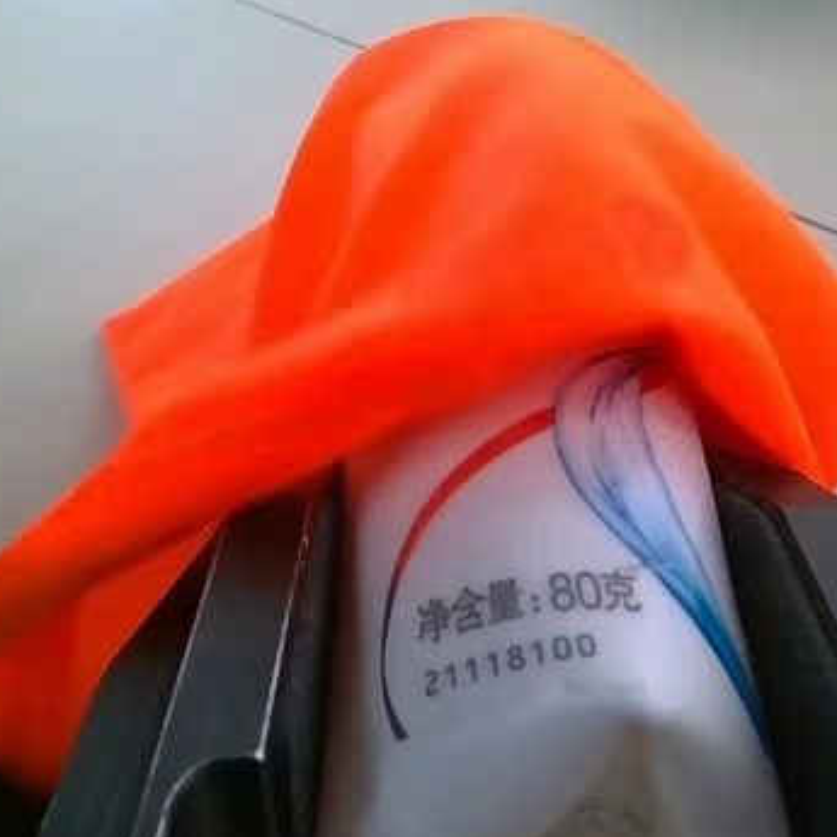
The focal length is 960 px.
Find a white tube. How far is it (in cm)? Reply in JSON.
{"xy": [539, 692], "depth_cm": 5.9}
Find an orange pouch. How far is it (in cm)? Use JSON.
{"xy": [479, 253], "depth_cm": 8.0}
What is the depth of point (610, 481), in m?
0.07
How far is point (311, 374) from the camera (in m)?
0.08
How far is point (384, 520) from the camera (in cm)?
7.4
